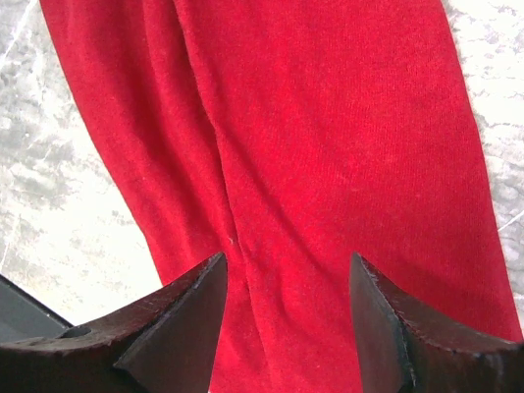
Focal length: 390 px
What is the Euclidean distance from the gripper fingertips to the red cloth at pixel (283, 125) in cm? Answer in JSON. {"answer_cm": 8.7}
